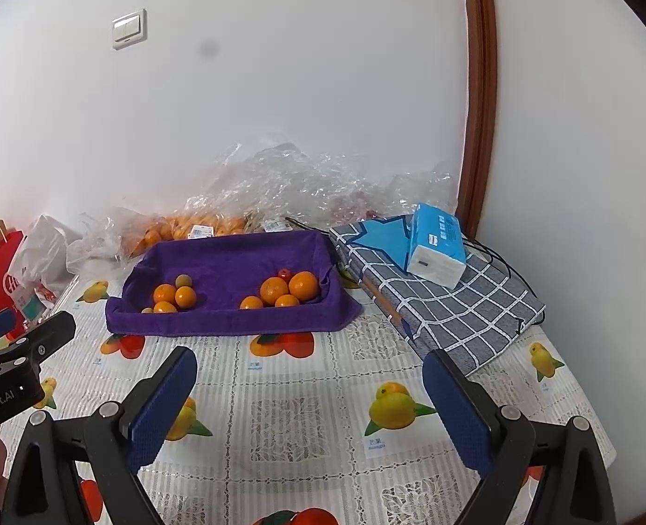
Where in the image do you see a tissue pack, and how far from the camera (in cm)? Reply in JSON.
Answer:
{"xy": [437, 245], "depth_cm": 41.5}

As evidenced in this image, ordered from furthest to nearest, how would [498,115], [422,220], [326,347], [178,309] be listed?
[498,115], [422,220], [178,309], [326,347]

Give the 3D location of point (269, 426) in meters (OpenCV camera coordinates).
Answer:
(-0.055, 0.172, 0.263)

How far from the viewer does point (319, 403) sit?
0.955 ft

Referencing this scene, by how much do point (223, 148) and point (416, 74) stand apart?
0.474 metres

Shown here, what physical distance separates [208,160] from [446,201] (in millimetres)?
581

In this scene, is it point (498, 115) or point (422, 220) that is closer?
point (422, 220)

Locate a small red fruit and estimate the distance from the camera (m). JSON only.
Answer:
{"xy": [285, 274], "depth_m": 0.451}

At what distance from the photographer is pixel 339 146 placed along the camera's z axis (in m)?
0.611

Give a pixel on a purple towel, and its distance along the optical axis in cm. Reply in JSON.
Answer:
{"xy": [235, 257], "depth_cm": 52.3}

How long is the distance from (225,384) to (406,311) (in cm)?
24.1

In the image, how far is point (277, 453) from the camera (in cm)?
23.6

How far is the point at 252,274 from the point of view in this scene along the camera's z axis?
477 mm

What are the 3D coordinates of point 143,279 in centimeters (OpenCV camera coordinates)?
(-30.9, 2.7, 42.5)

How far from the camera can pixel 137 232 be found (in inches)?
20.42

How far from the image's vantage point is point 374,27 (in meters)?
0.465

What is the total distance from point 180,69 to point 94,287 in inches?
19.45

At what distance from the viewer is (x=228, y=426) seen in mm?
259

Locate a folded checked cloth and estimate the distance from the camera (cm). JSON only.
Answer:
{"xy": [440, 299], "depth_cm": 40.3}

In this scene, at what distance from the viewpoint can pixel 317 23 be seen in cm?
45.3

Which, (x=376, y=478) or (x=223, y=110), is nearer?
(x=376, y=478)
